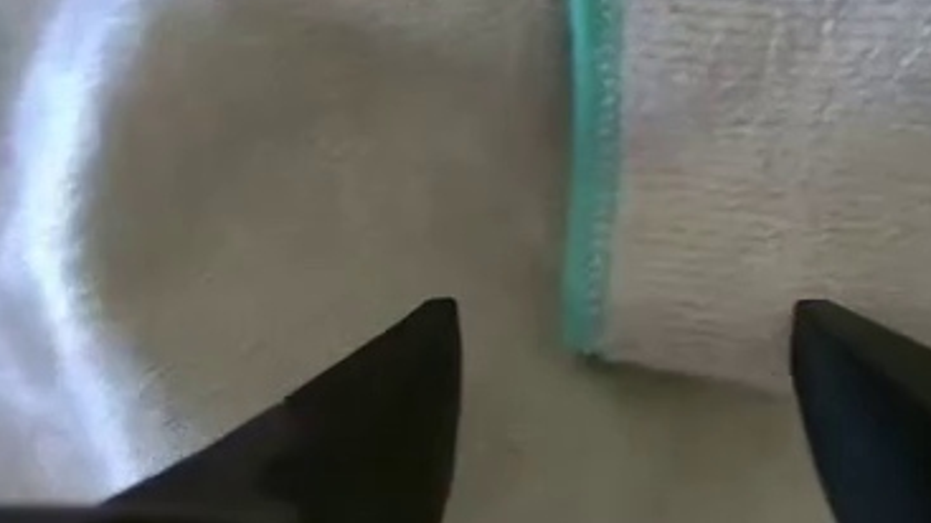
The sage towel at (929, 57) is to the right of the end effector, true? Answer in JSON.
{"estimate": true}
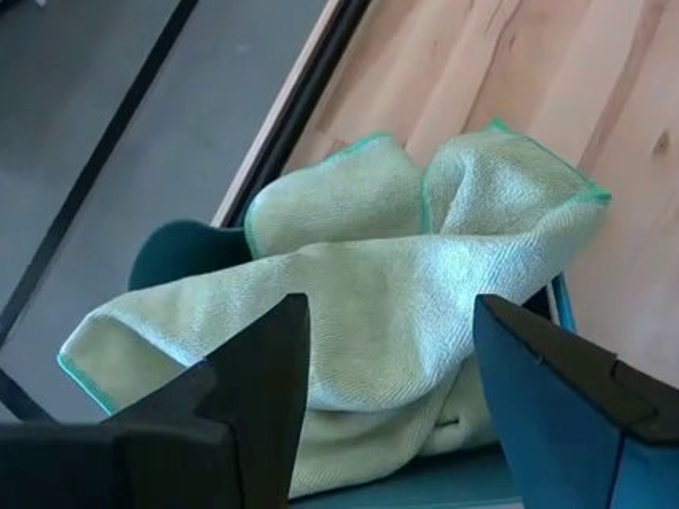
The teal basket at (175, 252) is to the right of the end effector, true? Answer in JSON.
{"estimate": false}
